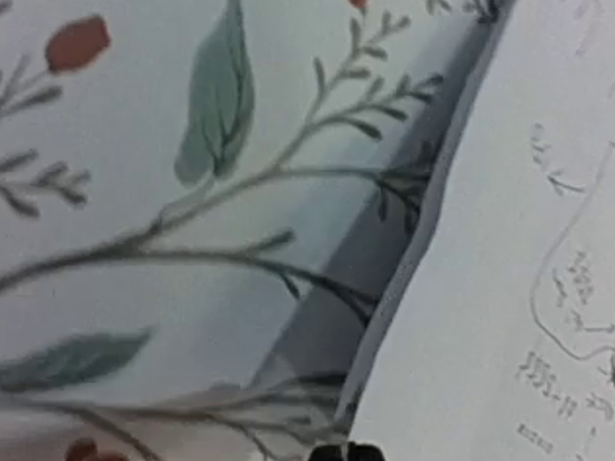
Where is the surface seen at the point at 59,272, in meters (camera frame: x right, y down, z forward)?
(-0.035, 0.007, 0.090)

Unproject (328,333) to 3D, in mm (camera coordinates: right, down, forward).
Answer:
(4, 19, 124)

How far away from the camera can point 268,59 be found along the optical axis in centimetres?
10.2

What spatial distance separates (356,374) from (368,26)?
0.067m

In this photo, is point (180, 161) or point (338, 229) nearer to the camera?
point (180, 161)

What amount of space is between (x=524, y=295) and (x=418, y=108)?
0.064 meters

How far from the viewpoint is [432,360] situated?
0.473 ft

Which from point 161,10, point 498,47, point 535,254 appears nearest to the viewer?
point 161,10

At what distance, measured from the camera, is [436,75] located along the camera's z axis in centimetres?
12.6

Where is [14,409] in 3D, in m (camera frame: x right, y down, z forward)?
(-0.043, 0.027, 0.091)

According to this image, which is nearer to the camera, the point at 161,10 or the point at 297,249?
the point at 161,10

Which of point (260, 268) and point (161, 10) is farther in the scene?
point (260, 268)

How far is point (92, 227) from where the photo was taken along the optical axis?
92 millimetres

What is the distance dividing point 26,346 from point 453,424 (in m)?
0.105

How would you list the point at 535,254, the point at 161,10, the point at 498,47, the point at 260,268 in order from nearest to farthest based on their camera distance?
the point at 161,10, the point at 260,268, the point at 498,47, the point at 535,254

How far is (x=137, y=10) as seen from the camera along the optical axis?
3.45 inches

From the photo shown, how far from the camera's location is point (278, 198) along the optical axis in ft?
0.360

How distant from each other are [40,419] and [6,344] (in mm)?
14

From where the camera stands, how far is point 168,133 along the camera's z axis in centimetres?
9.6

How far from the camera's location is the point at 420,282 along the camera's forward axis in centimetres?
13.6

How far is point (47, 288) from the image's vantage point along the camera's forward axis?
90 millimetres

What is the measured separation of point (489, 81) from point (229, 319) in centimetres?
7.3

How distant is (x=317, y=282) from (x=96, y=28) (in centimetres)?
5.9
